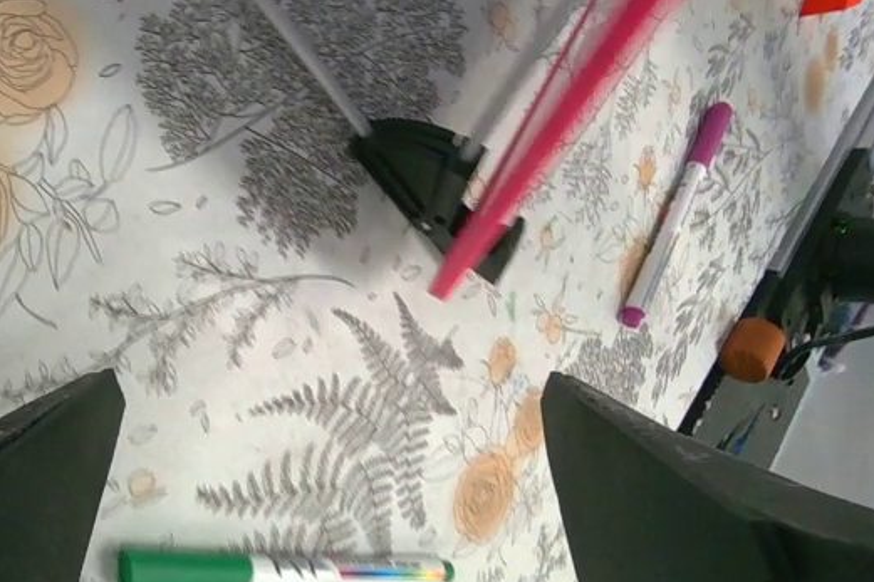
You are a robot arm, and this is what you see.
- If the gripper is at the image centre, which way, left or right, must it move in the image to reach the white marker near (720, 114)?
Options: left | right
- right
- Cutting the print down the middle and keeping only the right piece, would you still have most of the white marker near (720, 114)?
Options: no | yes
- yes
